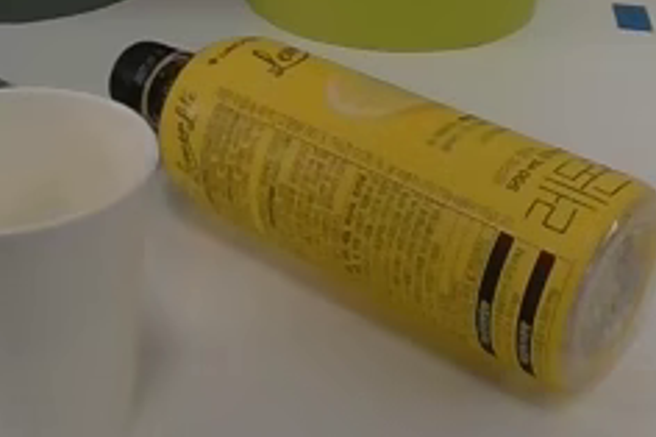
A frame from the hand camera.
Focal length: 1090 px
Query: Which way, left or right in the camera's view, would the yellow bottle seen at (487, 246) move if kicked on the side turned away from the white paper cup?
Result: left
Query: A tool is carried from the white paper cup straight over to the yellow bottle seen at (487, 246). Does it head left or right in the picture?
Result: right
